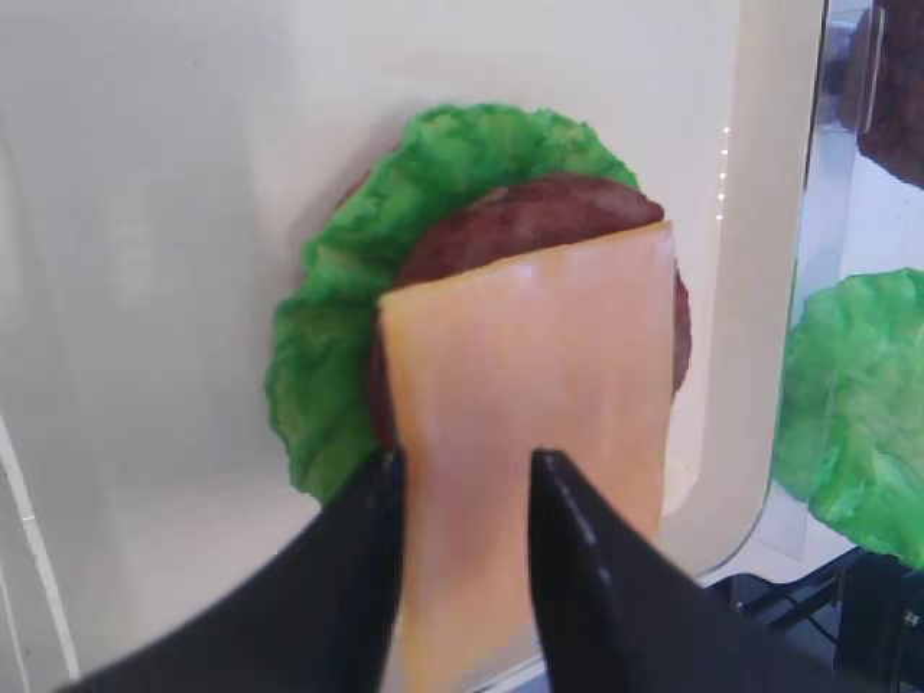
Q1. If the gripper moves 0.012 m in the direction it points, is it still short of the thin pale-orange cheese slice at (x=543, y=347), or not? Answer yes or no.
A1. yes

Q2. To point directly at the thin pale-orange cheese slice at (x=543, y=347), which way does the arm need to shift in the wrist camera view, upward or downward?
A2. up

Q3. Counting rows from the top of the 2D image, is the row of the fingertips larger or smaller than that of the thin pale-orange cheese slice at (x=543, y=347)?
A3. larger

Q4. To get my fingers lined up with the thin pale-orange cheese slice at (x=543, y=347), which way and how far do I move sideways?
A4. 0.015 m right

